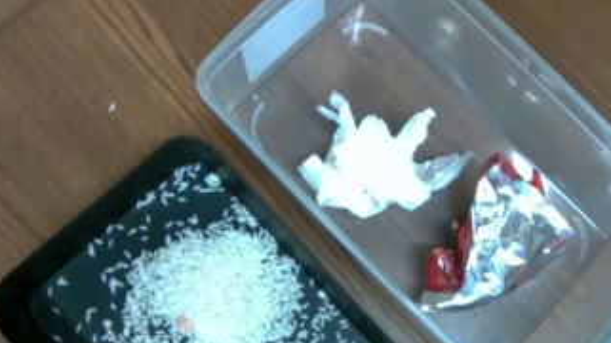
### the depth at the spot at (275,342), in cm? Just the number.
46.2

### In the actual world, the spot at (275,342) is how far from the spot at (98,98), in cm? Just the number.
23.5

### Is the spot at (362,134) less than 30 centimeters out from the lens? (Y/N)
N.

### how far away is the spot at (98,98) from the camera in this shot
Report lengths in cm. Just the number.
50.2

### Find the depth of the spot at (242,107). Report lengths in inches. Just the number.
19.8

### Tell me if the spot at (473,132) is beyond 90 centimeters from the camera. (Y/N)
N.

